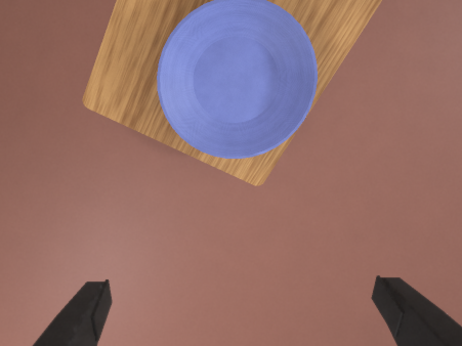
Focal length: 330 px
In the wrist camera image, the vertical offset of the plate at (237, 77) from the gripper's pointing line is 2.7 centimetres up.
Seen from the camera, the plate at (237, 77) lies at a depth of 35.3 centimetres.
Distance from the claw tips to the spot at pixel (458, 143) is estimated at 40.5 centimetres.
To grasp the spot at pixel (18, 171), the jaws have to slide left.
